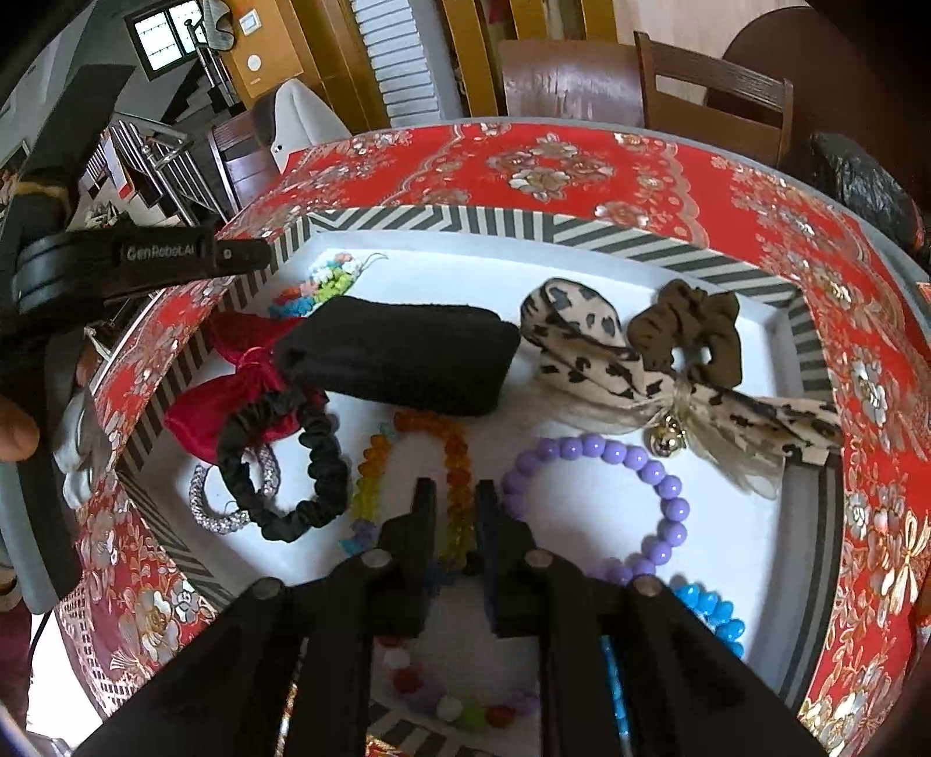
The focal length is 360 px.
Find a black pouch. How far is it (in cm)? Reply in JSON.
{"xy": [408, 354], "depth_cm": 14.5}
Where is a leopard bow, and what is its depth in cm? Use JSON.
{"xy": [612, 361], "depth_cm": 12.0}
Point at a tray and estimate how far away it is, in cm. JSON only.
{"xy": [581, 232], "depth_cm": 16.3}
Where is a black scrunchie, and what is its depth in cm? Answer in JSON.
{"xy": [290, 466], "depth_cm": 15.7}
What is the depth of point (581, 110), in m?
0.60
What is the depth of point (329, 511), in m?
0.13
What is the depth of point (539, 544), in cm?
11.8
